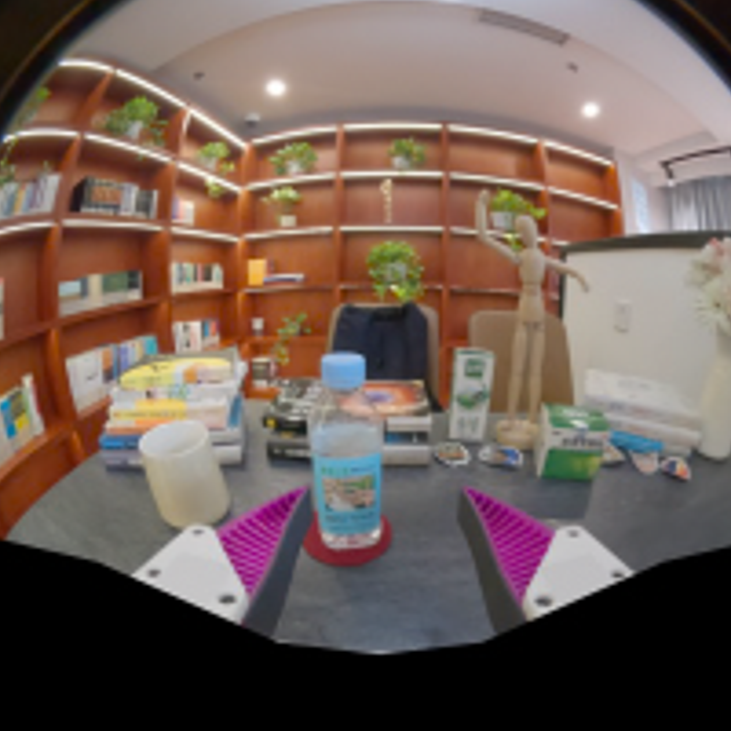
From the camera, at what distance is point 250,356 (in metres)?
2.637

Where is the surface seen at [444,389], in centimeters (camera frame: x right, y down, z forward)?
(60.9, 18.6, 243.3)

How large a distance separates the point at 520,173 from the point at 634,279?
1870 millimetres

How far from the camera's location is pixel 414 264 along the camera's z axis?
2125 mm

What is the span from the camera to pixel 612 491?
0.917ft

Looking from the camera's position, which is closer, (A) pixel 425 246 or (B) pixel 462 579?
(B) pixel 462 579

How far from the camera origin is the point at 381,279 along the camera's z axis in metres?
2.154

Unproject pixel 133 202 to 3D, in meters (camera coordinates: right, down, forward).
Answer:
(-1.257, -0.857, 1.169)

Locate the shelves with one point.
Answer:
[118, 250]

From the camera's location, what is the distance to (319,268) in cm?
238.9

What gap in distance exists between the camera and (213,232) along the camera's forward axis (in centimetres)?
189.5

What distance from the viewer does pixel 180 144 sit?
1.301 m

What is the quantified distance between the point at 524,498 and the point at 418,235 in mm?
2226

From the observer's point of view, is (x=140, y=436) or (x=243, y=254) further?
(x=243, y=254)

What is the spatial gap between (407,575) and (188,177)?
246.0cm

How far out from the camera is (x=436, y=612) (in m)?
0.179

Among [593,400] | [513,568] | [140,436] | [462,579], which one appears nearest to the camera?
[513,568]

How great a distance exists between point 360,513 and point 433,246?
2284mm
